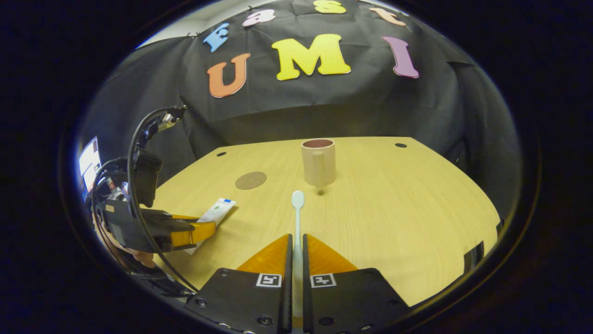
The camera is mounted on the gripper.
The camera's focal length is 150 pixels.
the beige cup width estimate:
7.1cm.
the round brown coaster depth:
41.3cm.
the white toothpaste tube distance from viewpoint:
28.8cm.
